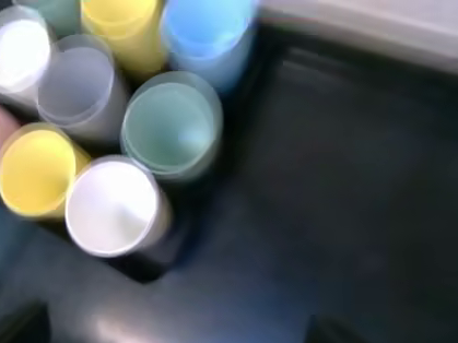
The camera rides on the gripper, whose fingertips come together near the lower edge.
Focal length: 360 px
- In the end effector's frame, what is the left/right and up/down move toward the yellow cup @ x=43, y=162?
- 121 mm to the left and 43 mm down
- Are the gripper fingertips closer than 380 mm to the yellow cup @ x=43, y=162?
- Yes
